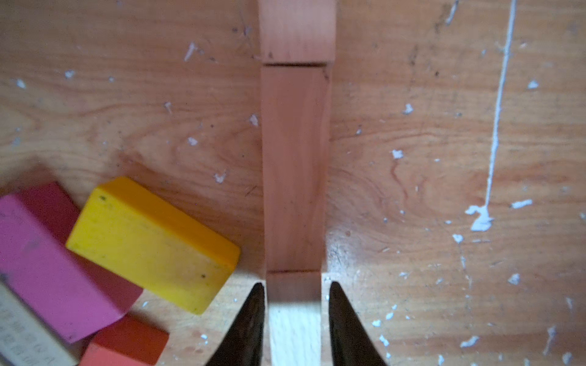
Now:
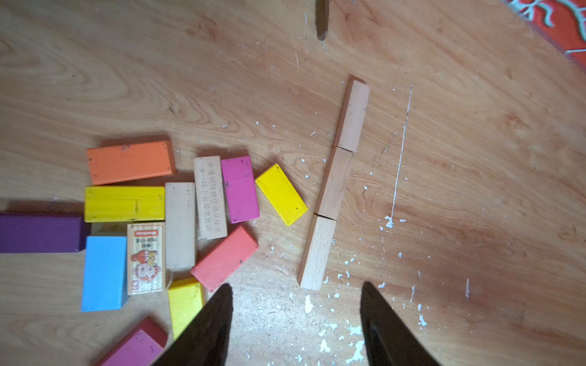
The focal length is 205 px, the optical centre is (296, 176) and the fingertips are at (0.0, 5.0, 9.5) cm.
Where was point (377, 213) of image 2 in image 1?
[443, 206]
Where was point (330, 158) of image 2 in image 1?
[260, 109]
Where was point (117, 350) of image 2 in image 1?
out of view
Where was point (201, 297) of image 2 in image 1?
out of view
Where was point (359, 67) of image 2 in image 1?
out of view
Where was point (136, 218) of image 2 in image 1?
out of view
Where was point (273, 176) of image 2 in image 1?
[101, 222]
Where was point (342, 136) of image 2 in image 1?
[265, 25]
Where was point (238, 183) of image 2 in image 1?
[28, 265]
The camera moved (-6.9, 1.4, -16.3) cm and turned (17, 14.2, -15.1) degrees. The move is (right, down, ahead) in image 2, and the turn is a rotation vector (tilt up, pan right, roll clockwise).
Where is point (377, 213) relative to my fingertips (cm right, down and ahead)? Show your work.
In image 1: (443, 206)
Lens distortion: small
Corrected for the turn = (443, 206) rotated by (-17, -14.2, 15.1) degrees = (368, 296)
Parallax in y = 296 - 213 = 83 px
Pixels from centre = 296 - 176 = 120 px
Depth = (focal length * move down - pixels from centre * move ahead) / parallax = (205 * 1.4 - 120 * (-16.3)) / 83 = (287 - (-1956)) / 83 = 2243 / 83 = 27.0 cm
Right of the camera ≈ 10.7 cm
Down from the camera ≈ 4.5 cm
From the fingertips = (right, down, depth) - fingertips = (10.7, 4.5, 27.0) - (0.0, 5.0, 9.5) = (10.7, -0.5, 17.5) cm
Between the fingers? no
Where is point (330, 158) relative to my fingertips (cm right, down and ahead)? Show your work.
In image 1: (260, 109)
Lens distortion: small
Corrected for the turn = (260, 109) rotated by (-17, -14.2, 15.1) degrees = (220, 156)
Parallax in x = 220 - 330 = -110 px
Pixels from centre = 220 - 296 = -76 px
Depth = (focal length * move right - pixels from centre * move ahead) / parallax = (205 * (-6.9) - (-76) * (-16.3)) / (-110) = (-1414.5 - 1238.8) / (-110) = -2653.3 / (-110) = 24.1 cm
Right of the camera ≈ 4.1 cm
Down from the camera ≈ -2.0 cm
From the fingertips = (right, down, depth) - fingertips = (4.1, -2.0, 24.1) - (0.0, 5.0, 9.5) = (4.1, -7.0, 14.6) cm
Between the fingers? no
